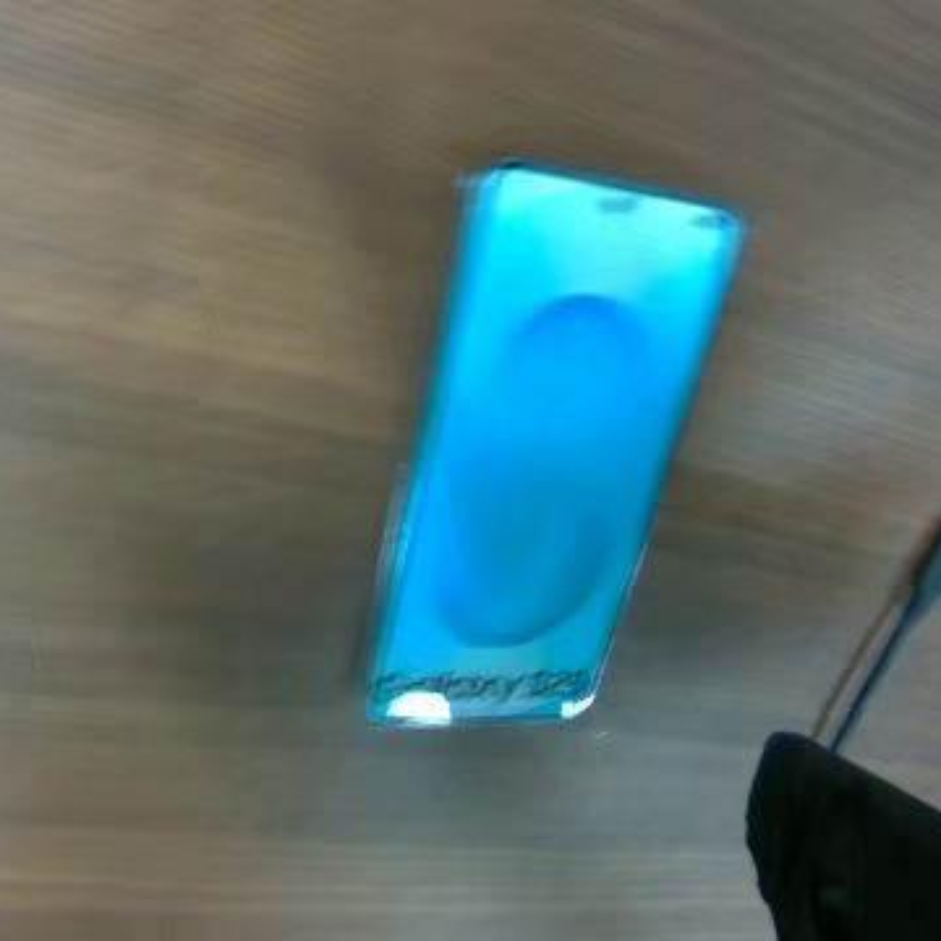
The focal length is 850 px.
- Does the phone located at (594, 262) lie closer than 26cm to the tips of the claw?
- yep
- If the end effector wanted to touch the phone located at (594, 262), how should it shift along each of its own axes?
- right: 5.2cm, then up: 3.1cm, then forward: 12.2cm
